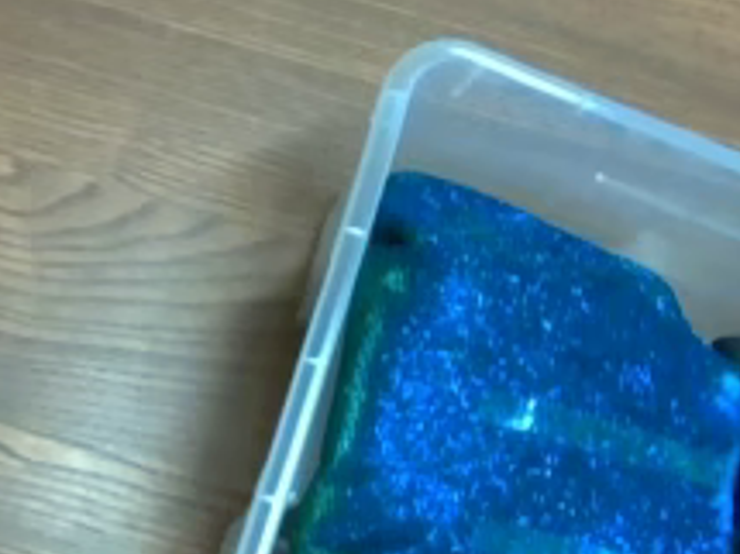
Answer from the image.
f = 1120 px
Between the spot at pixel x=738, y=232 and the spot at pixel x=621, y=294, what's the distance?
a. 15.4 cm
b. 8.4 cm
b. 8.4 cm
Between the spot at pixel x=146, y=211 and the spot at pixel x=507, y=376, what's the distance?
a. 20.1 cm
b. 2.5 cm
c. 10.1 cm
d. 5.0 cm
a. 20.1 cm
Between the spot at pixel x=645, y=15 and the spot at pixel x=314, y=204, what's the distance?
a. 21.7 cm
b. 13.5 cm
a. 21.7 cm
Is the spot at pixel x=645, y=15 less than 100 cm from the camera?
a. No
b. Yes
b. Yes
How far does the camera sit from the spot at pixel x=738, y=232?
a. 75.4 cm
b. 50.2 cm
b. 50.2 cm
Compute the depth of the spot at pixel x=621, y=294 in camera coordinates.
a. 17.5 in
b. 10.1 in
a. 17.5 in
